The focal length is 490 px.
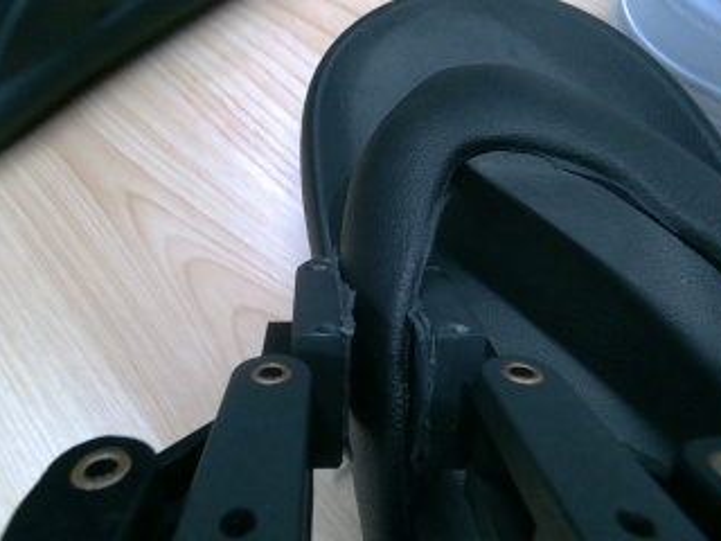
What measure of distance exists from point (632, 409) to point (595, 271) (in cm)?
2.9

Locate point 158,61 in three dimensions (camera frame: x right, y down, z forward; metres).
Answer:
(-0.097, -0.100, 0.228)

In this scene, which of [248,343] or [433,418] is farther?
[248,343]

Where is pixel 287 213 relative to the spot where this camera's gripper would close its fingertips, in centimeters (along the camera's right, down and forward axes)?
(-2.9, -2.8, 7.0)

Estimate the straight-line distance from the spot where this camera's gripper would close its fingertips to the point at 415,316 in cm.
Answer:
3.2

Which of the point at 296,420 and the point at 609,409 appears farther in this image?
the point at 609,409

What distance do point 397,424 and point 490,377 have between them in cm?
2.0

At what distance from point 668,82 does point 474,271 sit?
90mm

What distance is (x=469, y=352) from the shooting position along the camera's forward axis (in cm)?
7.6

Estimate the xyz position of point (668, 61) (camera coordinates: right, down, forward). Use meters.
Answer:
(0.090, -0.061, 0.149)

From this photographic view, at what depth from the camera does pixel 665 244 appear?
0.097 metres

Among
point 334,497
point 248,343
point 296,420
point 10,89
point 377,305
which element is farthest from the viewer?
point 10,89

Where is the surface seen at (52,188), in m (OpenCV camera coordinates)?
(-0.136, -0.037, 0.208)

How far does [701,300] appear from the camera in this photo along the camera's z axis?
0.315ft

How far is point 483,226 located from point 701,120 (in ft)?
0.284

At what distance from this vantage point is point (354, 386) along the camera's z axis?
0.286 feet

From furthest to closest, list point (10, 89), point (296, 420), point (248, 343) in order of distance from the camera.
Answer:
point (10, 89), point (248, 343), point (296, 420)

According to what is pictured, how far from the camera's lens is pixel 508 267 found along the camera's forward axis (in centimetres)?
11.4

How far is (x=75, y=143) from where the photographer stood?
0.216 metres

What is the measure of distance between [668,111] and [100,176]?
8.31 inches

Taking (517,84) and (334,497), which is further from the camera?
(334,497)

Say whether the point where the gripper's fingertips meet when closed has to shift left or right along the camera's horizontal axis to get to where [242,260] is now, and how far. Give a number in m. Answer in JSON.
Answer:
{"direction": "left", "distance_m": 0.045}

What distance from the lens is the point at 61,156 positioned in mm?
214

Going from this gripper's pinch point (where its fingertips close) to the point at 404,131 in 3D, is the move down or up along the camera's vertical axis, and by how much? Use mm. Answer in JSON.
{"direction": "up", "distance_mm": 32}

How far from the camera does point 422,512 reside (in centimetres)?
8.9

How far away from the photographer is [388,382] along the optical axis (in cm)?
8.3

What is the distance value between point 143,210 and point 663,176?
0.176 meters
